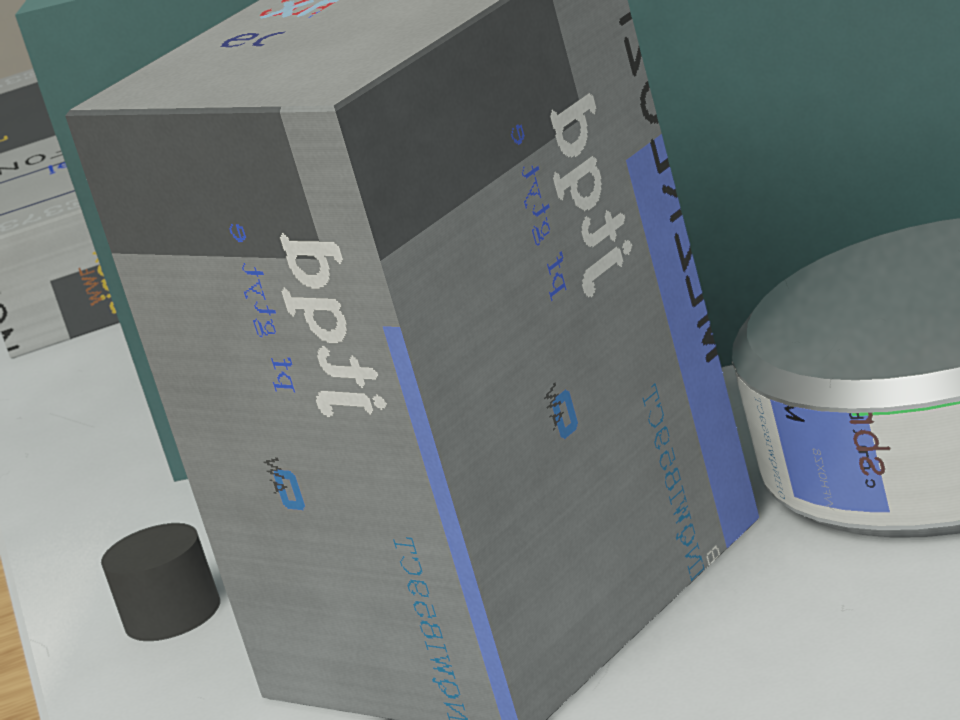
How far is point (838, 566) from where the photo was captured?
561 millimetres

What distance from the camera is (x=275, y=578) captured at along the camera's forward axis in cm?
55.2

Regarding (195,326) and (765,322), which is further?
(765,322)

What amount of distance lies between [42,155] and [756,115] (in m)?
0.282

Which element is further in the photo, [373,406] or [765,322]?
[765,322]

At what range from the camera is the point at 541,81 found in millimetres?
525

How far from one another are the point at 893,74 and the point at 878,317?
3.05 inches

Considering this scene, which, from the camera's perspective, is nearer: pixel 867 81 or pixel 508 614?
pixel 508 614

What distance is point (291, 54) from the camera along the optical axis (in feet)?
1.705

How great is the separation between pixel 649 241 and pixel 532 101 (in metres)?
0.045

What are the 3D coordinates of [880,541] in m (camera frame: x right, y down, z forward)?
(0.079, 0.036, 0.565)

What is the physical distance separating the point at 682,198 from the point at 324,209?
16.8cm

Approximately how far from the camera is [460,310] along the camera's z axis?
510mm

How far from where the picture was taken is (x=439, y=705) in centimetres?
54.0

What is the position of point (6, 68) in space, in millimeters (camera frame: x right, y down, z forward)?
(-208, -128, 1254)

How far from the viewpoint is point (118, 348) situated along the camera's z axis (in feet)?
2.564

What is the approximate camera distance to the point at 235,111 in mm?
498
